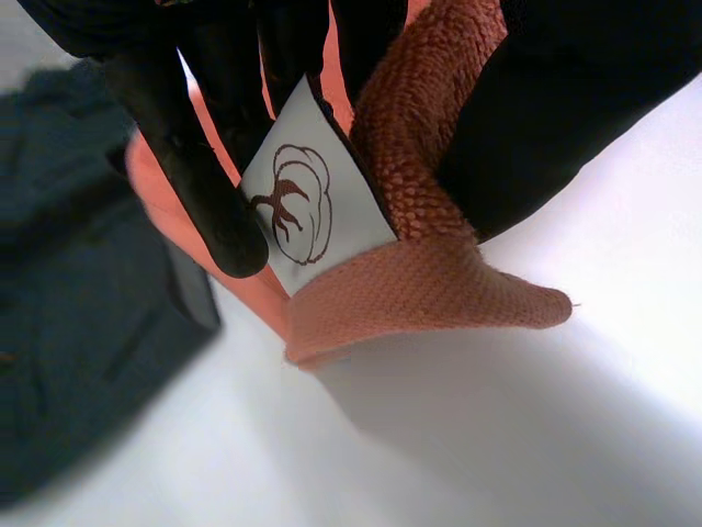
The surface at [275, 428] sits twenty-four centimetres from the camera.
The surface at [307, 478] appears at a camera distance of twenty-three centimetres.
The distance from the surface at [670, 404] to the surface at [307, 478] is nineteen centimetres.
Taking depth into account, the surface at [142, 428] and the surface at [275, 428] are nine centimetres apart.
